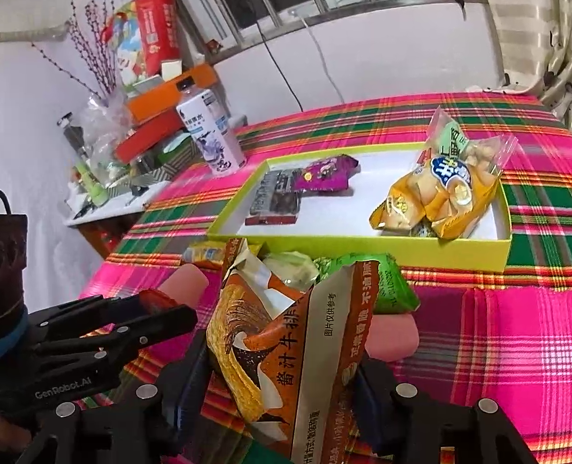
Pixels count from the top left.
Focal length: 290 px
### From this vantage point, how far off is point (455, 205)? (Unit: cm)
16.7 centimeters, roughly.

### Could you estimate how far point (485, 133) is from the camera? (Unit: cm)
32.2 centimeters, roughly.

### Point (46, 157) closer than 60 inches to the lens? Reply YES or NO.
YES

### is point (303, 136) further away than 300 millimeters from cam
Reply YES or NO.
YES

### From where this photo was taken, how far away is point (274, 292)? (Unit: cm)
Around 10.7 centimeters.

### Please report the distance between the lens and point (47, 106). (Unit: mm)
I'd estimate 827 millimeters.

